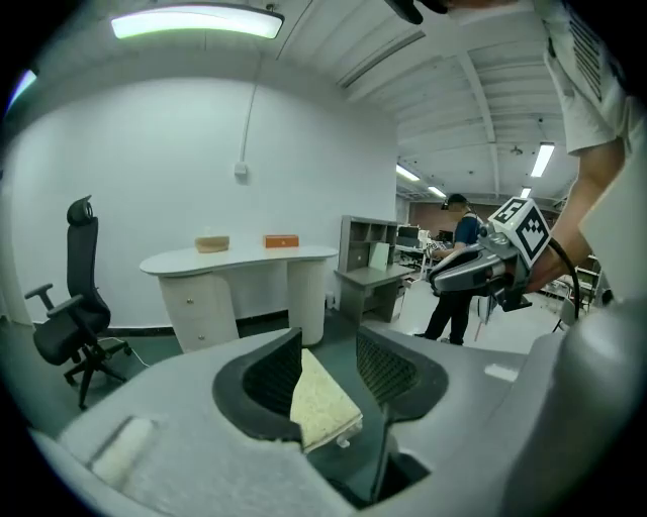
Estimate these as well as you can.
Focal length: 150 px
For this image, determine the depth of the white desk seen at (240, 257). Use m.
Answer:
Roughly 0.742 m
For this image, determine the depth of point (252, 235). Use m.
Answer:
Roughly 1.176 m
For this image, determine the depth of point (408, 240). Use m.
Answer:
Roughly 3.762 m
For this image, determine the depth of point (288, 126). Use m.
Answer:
Roughly 1.103 m
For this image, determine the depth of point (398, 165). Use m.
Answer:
Roughly 2.582 m
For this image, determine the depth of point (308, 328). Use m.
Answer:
Roughly 1.084 m
